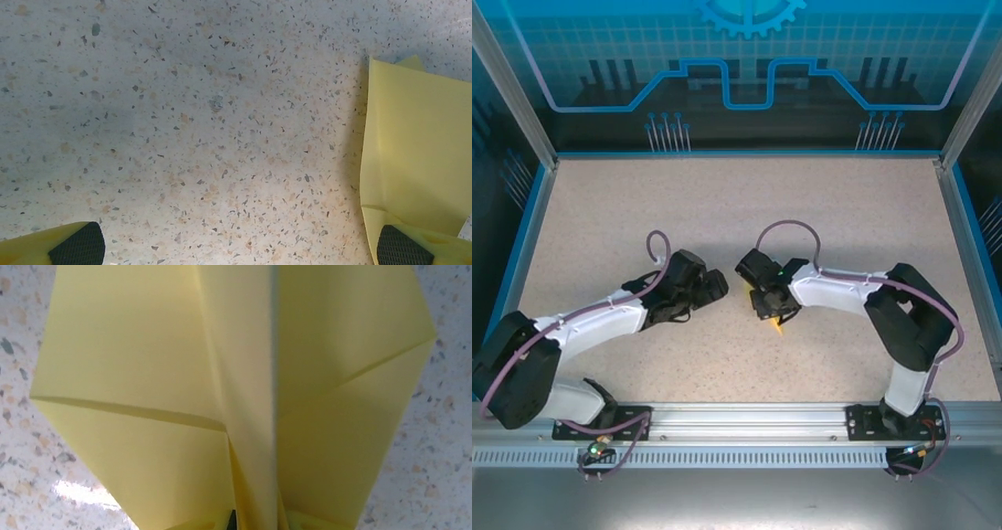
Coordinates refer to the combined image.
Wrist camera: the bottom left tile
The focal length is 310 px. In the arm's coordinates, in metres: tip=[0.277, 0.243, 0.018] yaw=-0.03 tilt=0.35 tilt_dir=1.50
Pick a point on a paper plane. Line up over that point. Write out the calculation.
Paper plane: at (236, 361)
Spot straight below the gripper: (257, 525)
Gap right in the image ≈ -0.005 m
Gap up in the image ≈ 0.049 m
Image right, in the arm's axes = (cos(yaw), sin(yaw)) = (cos(-0.03), sin(-0.03)) = (1.000, -0.030)
Image up, in the arm's axes = (-sin(yaw), cos(yaw)) = (0.030, 1.000)
Move = gap right * image right + gap up * image up = -0.005 * (1.000, -0.030) + 0.049 * (0.030, 1.000) = (-0.004, 0.049) m
Target = tip + move = (0.277, 0.243) + (-0.004, 0.049) = (0.273, 0.292) m
Length of the move = sqrt((-0.004)^2 + 0.049^2) = 0.049 m
Lined up to begin with (within 0.02 m)? 0.049 >= 0.02, so no
